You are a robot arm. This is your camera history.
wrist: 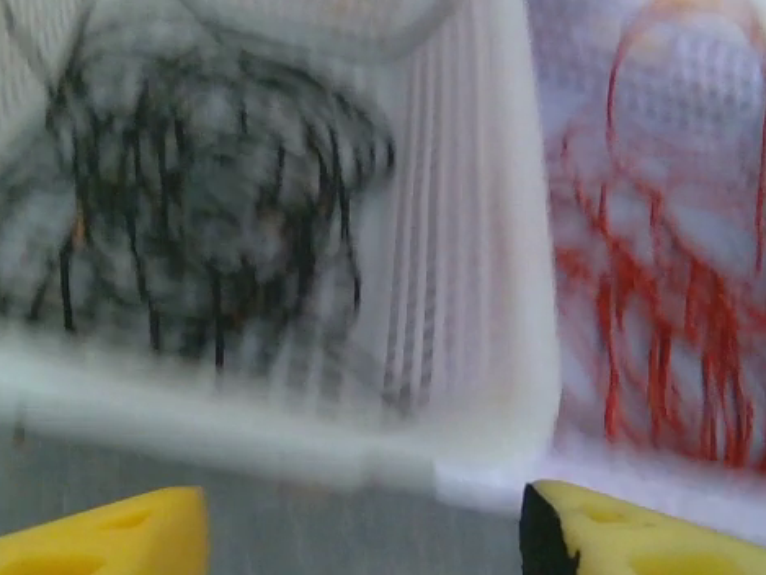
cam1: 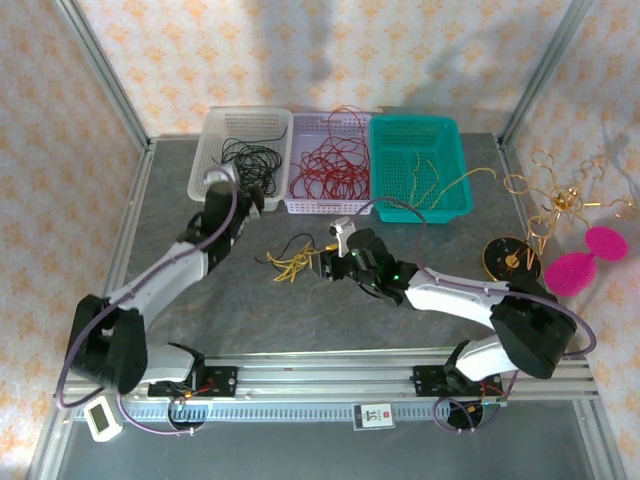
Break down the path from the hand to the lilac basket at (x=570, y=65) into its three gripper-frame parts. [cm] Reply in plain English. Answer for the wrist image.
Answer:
The lilac basket at (x=570, y=65) is 15.0 cm right, 1.0 cm up and 41.0 cm forward.
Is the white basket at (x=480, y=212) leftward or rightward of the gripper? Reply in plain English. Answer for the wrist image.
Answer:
Right for the white basket at (x=480, y=212).
